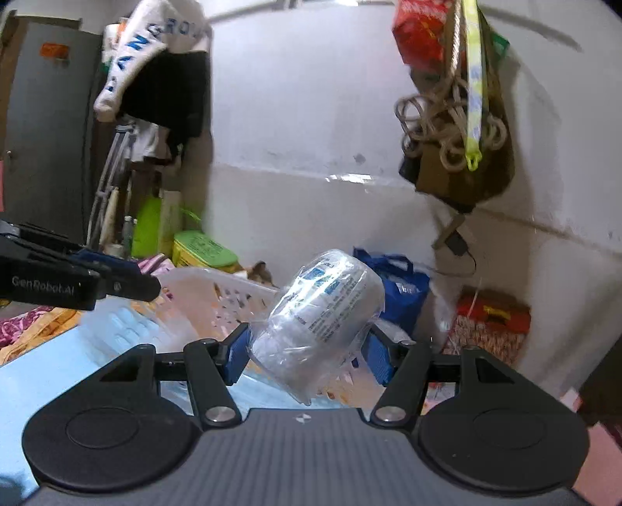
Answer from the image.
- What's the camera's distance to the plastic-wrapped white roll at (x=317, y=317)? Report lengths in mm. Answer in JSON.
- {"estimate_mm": 117}
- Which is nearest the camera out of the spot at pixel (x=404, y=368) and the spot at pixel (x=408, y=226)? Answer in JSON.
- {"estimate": "spot at pixel (x=404, y=368)"}
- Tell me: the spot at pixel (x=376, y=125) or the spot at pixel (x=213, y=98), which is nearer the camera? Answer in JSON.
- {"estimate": "spot at pixel (x=376, y=125)"}
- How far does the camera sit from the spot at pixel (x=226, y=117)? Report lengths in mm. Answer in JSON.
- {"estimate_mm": 1031}
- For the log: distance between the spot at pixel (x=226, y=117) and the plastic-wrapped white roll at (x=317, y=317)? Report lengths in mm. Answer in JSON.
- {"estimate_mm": 1139}
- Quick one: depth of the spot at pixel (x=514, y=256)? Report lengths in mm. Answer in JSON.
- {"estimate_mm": 711}
